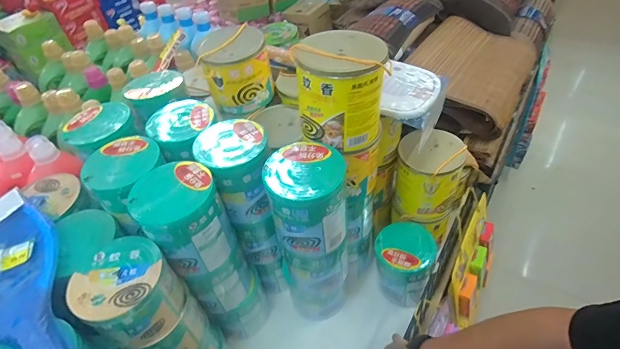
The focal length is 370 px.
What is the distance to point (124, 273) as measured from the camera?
21.81 inches

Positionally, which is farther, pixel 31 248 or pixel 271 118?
pixel 271 118

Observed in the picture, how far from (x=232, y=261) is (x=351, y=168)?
289 mm

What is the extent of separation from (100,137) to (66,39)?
1.858 metres

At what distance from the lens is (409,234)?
0.839 meters

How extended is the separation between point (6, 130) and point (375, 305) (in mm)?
1109

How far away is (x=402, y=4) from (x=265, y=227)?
984mm

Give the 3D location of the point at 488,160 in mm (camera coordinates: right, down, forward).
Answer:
(540, -43, 1112)

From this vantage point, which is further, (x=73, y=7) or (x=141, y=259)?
(x=73, y=7)

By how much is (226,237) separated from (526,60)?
1.173m

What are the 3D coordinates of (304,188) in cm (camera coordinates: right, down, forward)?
(-0.8, 2.2, 57.0)

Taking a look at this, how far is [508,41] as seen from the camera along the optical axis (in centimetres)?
123.9

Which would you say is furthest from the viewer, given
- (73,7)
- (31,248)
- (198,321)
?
(73,7)

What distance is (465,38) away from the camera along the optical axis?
1.186m

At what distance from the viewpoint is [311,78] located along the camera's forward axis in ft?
1.839

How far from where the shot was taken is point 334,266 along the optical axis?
730 mm

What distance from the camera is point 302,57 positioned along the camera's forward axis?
1.876ft

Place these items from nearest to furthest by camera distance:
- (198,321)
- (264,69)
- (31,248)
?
1. (31,248)
2. (198,321)
3. (264,69)

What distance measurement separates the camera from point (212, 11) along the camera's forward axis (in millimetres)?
1746

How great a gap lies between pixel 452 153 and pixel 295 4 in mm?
1047

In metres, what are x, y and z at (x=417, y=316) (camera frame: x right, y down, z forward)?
(0.216, 0.285, 0.740)

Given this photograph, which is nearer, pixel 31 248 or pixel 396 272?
pixel 31 248

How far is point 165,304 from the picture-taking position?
0.563 m
